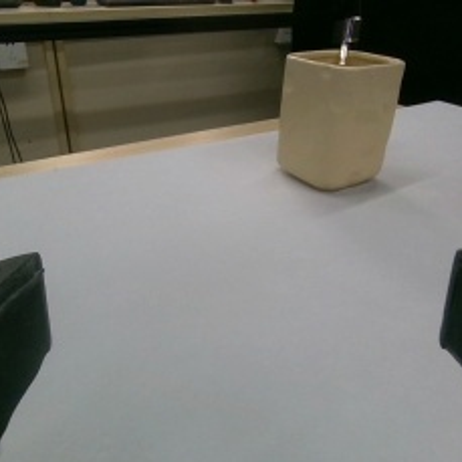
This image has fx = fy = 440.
(1) Does the cream square cup stretch wider than 60 millimeters?
Solution: yes
(2) camera to the cream square cup distance pls
Answer in a sentence.
Solution: The cream square cup appears at a camera distance of 350 millimeters.
